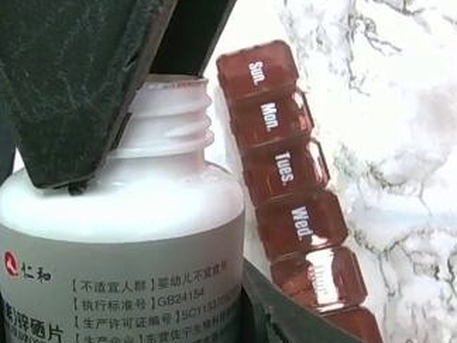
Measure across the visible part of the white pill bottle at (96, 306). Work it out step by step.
Real size: about 4.5 cm
Edge pixels: (5, 316), (239, 292)
Apparent size = sqrt((239 - 5)^2 + (316 - 292)^2) = 235 px
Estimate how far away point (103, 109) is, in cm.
9.1
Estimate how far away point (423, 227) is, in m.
0.275
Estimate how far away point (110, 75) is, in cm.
8.9
